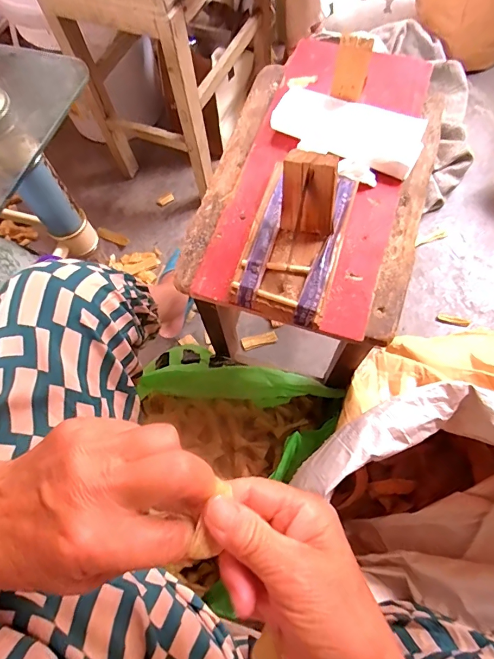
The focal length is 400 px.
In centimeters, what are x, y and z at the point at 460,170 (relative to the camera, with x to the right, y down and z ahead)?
(49.5, -36.8, 92.9)

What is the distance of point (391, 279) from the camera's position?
392 mm

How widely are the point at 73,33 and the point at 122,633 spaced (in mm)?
847

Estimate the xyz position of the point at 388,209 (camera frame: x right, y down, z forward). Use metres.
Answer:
(0.144, -0.122, 0.407)

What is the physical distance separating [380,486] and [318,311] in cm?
40.8

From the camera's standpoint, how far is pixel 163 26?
59.1 centimetres

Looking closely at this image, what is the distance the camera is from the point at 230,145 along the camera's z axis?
1.519 feet

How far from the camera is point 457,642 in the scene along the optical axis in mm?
392

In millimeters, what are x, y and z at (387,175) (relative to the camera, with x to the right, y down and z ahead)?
(148, -162, 421)

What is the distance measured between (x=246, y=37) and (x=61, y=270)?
2.201 ft

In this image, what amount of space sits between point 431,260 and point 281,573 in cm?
81.6

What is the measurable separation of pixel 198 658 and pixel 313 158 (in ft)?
1.28

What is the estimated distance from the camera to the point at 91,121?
3.120 feet

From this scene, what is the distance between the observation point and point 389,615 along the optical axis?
0.45 m

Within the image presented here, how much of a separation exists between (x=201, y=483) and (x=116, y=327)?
0.27 metres

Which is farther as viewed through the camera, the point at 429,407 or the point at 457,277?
the point at 457,277

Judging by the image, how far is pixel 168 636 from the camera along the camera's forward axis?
0.29 meters

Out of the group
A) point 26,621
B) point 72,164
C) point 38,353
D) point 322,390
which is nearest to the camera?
point 26,621

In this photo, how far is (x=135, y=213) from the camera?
95.4 centimetres

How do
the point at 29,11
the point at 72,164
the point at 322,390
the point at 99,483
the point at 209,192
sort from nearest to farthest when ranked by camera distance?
the point at 99,483, the point at 209,192, the point at 322,390, the point at 29,11, the point at 72,164

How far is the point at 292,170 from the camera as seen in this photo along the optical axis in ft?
1.08

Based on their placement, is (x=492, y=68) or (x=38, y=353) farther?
(x=492, y=68)

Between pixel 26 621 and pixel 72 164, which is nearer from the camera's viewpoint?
pixel 26 621
